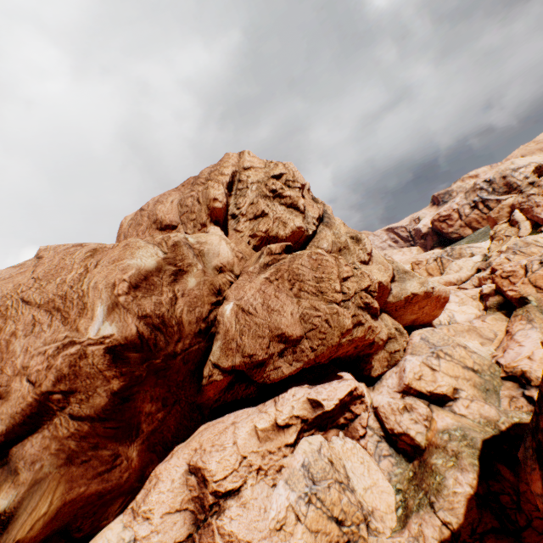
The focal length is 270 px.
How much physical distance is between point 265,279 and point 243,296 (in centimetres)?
220

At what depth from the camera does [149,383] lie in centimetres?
1529

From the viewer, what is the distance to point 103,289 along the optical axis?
43.4ft

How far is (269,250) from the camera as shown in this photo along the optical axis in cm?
2252

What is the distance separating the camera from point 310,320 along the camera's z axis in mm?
19203

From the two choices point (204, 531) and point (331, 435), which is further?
point (331, 435)

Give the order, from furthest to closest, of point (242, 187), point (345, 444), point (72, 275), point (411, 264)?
point (411, 264), point (242, 187), point (345, 444), point (72, 275)

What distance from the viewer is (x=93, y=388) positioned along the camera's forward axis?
41.5ft

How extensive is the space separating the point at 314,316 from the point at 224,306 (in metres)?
6.51

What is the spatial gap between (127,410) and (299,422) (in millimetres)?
10687

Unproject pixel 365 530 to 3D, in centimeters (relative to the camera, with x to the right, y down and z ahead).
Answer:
(564, 1560, 1634)

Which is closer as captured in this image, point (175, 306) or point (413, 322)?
point (175, 306)

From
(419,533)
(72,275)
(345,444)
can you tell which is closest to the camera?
(72,275)

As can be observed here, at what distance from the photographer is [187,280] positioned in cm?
1830

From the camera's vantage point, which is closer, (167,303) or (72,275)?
(72,275)

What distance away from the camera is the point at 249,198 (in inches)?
1025

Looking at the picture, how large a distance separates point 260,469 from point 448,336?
19.7 m

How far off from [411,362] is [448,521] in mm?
9839

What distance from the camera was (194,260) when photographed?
19.0 metres

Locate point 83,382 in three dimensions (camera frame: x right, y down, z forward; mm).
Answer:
(-8647, 5094, 12492)

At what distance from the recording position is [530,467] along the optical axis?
8.48 meters

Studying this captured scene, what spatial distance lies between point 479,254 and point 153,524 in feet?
169

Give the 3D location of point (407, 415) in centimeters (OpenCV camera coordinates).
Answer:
(1028, 1086, 2050)
